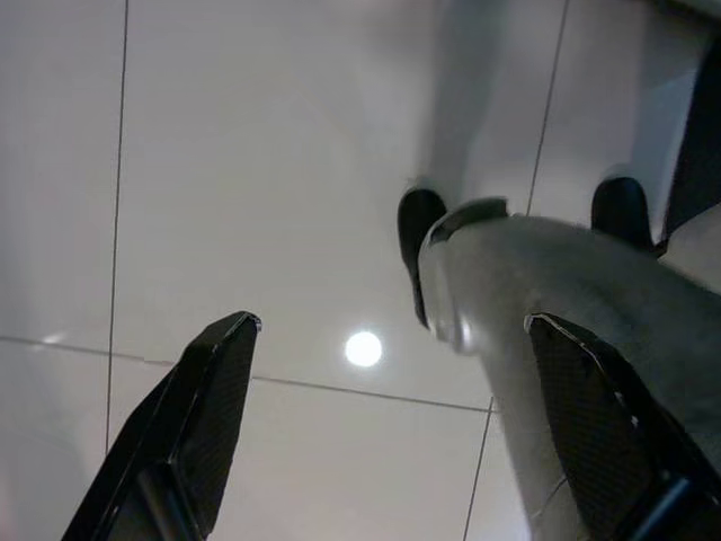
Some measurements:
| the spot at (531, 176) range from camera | 56.8 cm |
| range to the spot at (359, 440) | 63.6 cm |
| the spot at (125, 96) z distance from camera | 57.9 cm |
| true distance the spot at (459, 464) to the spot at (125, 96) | 65.8 cm |
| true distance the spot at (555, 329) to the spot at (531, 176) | 51.0 cm |
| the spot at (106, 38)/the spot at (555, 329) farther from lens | the spot at (106, 38) |
